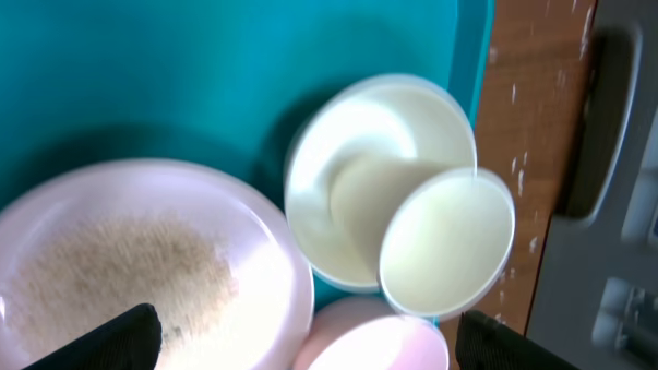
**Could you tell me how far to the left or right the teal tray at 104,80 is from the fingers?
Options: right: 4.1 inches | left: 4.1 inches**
left: 4.1 inches

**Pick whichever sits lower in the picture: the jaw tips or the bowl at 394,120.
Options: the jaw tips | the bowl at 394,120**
the jaw tips

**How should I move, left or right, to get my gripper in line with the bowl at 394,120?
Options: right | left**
right

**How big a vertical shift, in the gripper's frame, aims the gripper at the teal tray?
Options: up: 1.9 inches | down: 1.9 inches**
up: 1.9 inches

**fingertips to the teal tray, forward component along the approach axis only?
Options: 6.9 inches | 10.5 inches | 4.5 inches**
4.5 inches

